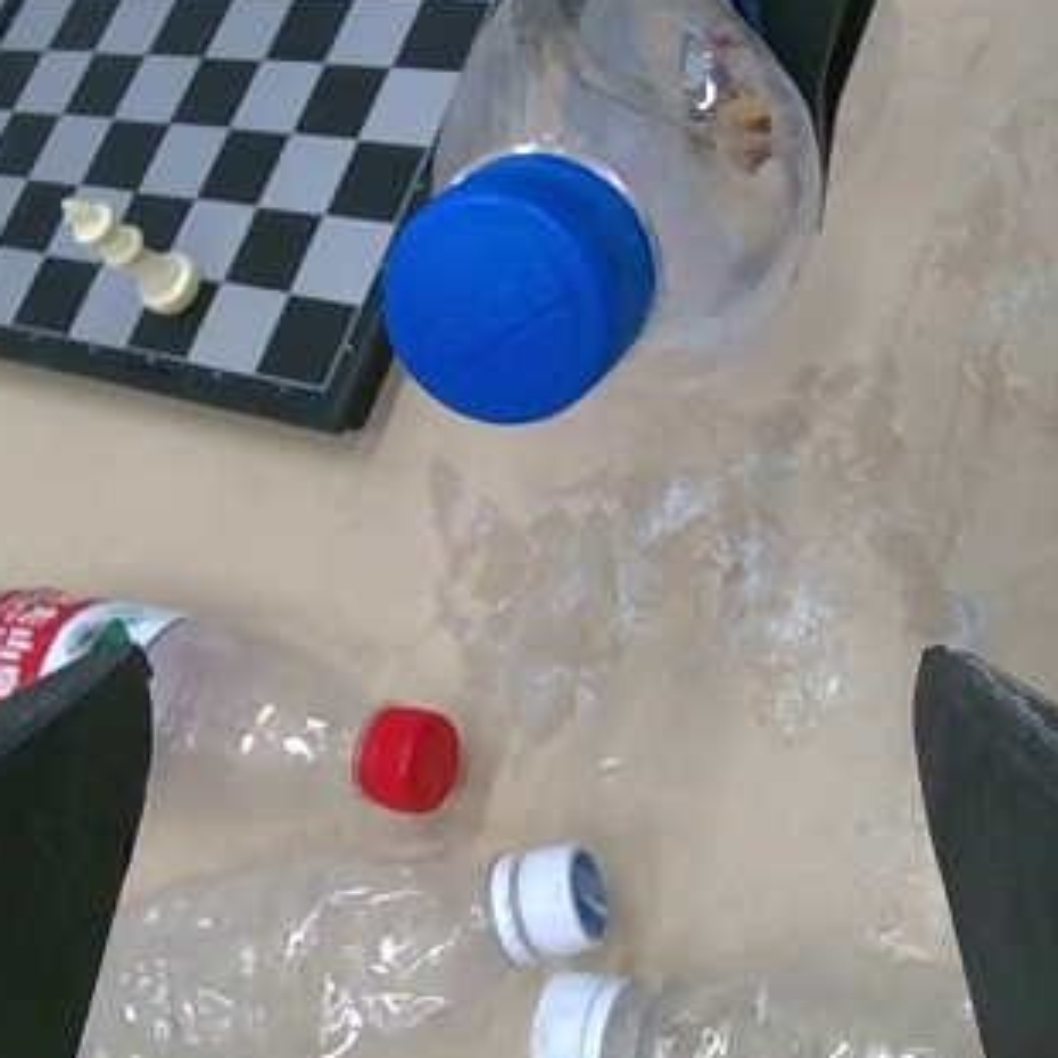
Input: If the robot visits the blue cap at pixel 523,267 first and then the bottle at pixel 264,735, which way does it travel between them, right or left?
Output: Left
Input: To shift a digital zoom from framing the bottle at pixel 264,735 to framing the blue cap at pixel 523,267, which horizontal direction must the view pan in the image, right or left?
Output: Right
